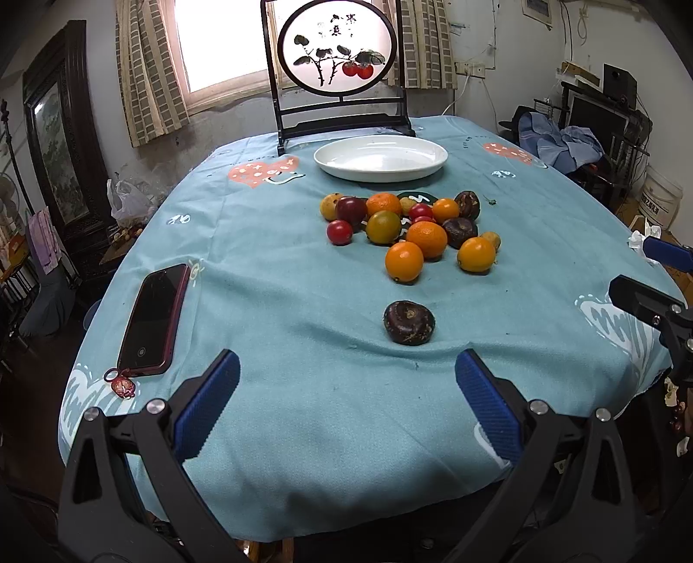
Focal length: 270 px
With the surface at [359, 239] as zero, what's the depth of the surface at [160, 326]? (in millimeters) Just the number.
-88
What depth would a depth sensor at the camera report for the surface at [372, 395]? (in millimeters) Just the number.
171
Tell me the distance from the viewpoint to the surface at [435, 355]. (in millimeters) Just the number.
189
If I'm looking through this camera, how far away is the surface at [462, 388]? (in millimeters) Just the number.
101
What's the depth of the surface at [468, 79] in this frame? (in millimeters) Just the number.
1036
